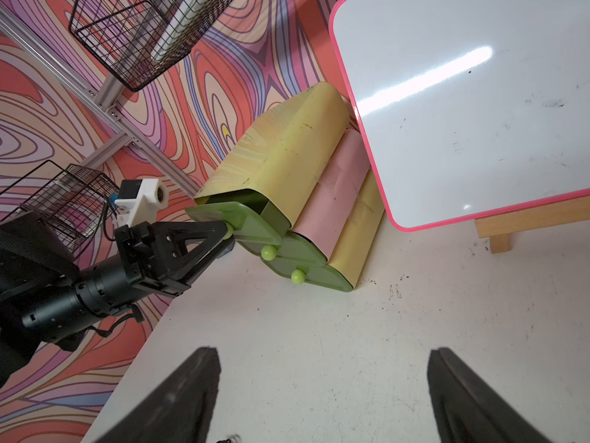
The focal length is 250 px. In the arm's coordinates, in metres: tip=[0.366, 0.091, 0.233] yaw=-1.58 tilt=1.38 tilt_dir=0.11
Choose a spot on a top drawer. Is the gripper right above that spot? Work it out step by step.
Top drawer: at (250, 224)
Where the gripper would land: below the picture
Offset right in the picture ~ -0.129 m
Offset up in the picture ~ 0.184 m
Picture right, in the arm's axes = (cos(yaw), sin(yaw)) = (cos(-1.58), sin(-1.58)) = (-0.009, -1.000)
Picture up, in the arm's axes = (-sin(yaw), cos(yaw)) = (1.000, -0.009)
Move = offset right * picture right + offset up * picture up = -0.129 * (-0.009, -1.000) + 0.184 * (1.000, -0.009) = (0.185, 0.127) m
New position = tip + move = (0.366, 0.091) + (0.185, 0.127) = (0.551, 0.218) m
Distance to move = sqrt(0.185**2 + 0.127**2) = 0.224 m
Lined up (within 0.02 m)? 0.224 >= 0.02, so no
